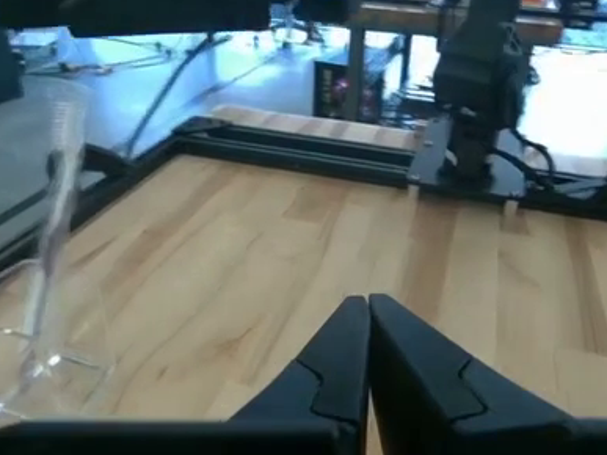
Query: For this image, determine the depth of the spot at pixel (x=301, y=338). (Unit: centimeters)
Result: 37.9 cm
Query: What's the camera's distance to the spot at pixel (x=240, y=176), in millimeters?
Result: 606 mm
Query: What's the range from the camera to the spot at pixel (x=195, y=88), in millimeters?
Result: 3497 mm
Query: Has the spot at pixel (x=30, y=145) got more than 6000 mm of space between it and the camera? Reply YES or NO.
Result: NO
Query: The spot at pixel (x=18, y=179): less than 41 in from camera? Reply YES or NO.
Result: NO
